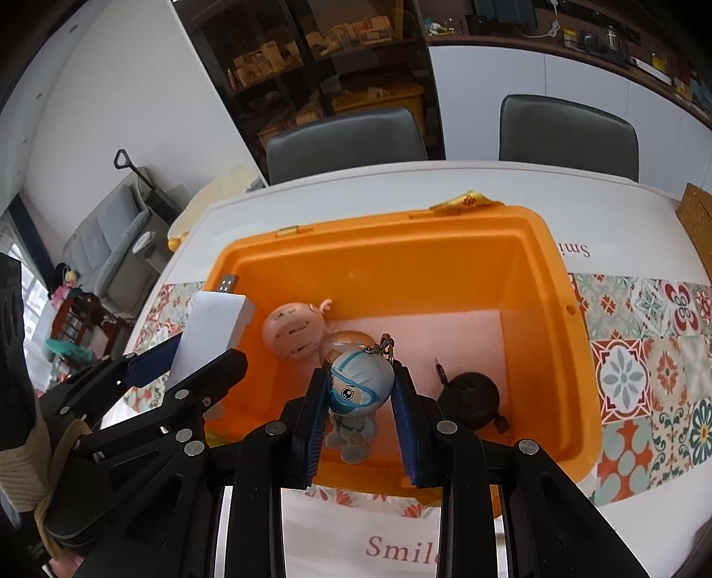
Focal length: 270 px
So which is further, the spot at pixel (341, 82) or the spot at pixel (554, 357)?
Answer: spot at pixel (341, 82)
At what distance from the camera does the spot at pixel (402, 200) appear (metres)?
Answer: 0.449
Estimate the distance that separates the spot at pixel (402, 200) and the spot at pixel (187, 106). Answer in metres.
Answer: 1.600
How far from the camera would you say the spot at pixel (447, 242) is (metres)?
Answer: 0.204
Does the spot at pixel (187, 106) appear closer to the camera than the spot at pixel (321, 135) in this picture? (Y/N)
Answer: N
Report the depth value at the spot at pixel (262, 456). Answer in metres.
Answer: 0.063
